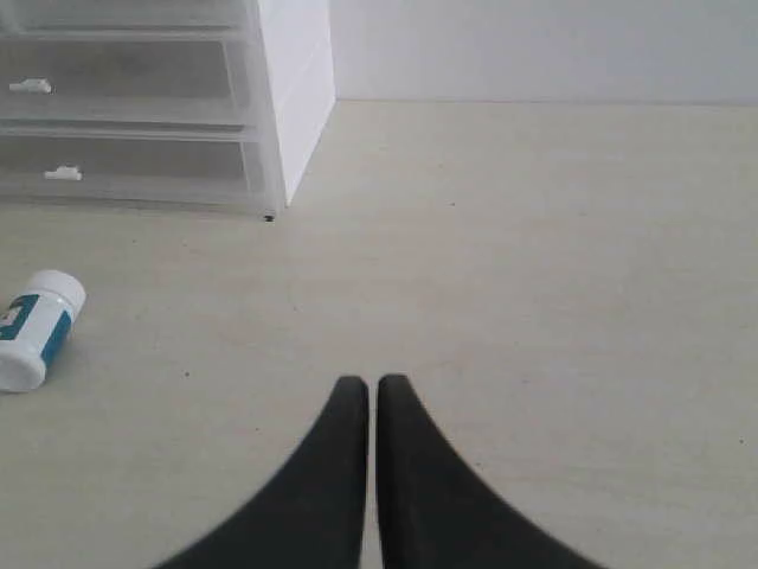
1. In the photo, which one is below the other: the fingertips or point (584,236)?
the fingertips
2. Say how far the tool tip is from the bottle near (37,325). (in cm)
29.2 cm
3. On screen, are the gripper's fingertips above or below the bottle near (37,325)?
below
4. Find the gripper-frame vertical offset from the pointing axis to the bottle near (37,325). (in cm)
8.2 cm down
